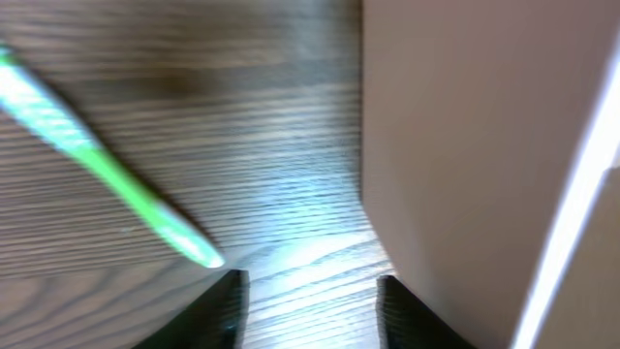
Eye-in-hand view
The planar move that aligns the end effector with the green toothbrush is 4 in left and 2 in up.
